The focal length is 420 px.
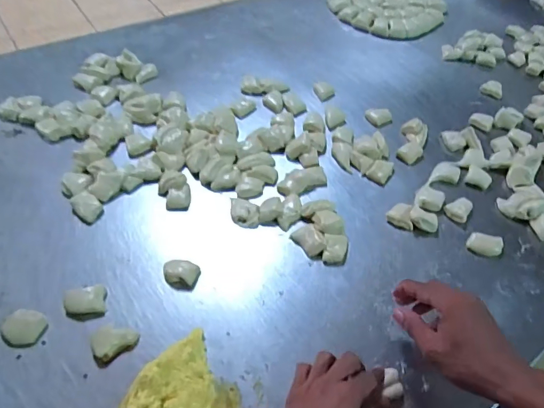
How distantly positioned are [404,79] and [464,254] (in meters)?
0.468

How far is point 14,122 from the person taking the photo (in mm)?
782

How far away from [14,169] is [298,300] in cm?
49.0

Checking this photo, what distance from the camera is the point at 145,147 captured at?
2.404 ft

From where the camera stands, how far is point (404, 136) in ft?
2.476

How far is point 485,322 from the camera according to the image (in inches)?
14.74

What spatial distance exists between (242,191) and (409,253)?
0.265 meters

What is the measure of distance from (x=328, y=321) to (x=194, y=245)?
21.6cm

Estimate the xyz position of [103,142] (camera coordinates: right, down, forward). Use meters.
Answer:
(-0.263, -0.098, 0.722)

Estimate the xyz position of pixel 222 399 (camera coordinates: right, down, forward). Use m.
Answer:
(-0.050, 0.209, 0.470)

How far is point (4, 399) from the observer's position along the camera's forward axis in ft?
1.602

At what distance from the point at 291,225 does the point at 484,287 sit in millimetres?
284

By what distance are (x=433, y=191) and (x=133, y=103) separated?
545 mm

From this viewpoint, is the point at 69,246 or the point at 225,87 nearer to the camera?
the point at 69,246

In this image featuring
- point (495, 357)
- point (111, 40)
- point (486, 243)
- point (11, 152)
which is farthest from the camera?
point (111, 40)

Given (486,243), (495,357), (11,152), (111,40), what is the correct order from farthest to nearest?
1. (111,40)
2. (11,152)
3. (486,243)
4. (495,357)

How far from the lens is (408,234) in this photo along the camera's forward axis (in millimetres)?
601

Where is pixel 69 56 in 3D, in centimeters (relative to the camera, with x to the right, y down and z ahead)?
(-39.9, -29.8, 92.0)

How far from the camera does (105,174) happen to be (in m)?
0.673

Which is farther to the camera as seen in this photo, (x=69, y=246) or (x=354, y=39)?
(x=354, y=39)

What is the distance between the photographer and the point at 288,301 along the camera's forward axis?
54.3cm

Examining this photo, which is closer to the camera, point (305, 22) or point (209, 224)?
point (209, 224)

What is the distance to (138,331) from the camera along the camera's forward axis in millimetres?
527
